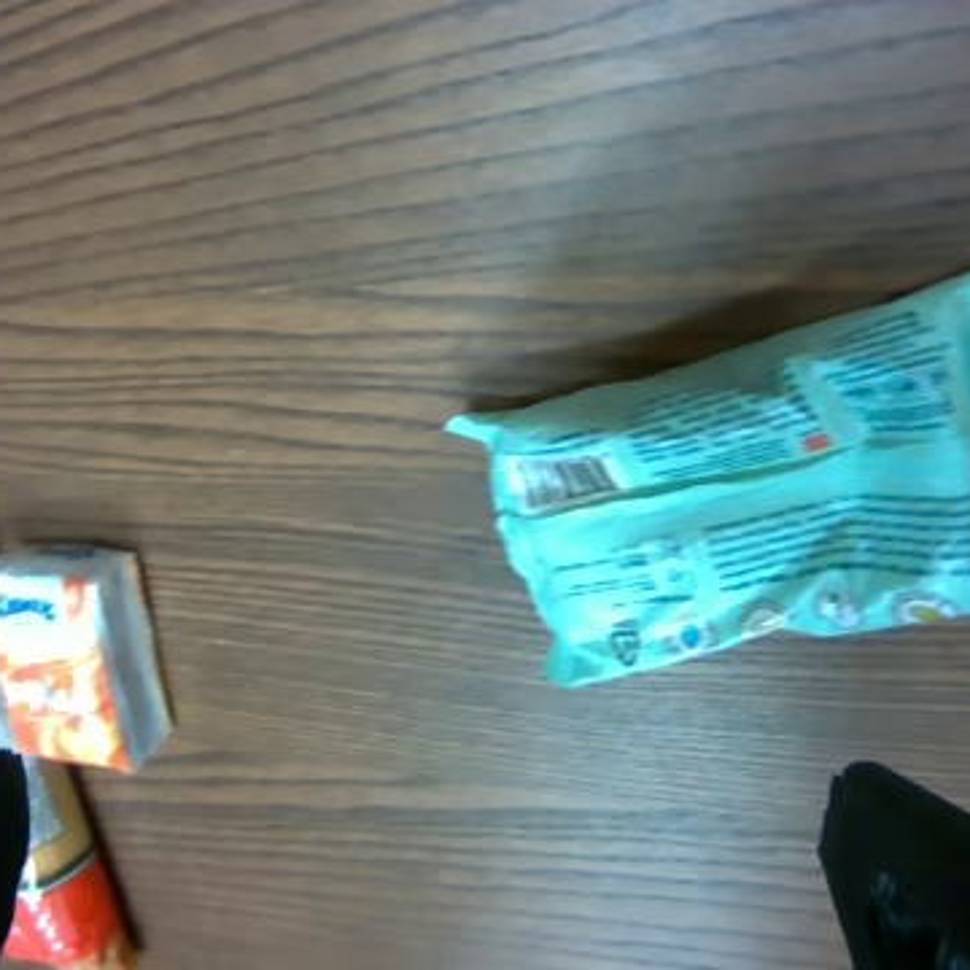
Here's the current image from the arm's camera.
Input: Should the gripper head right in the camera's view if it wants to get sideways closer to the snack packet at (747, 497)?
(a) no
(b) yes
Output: b
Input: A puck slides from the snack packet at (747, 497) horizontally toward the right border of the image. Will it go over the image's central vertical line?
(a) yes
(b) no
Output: b
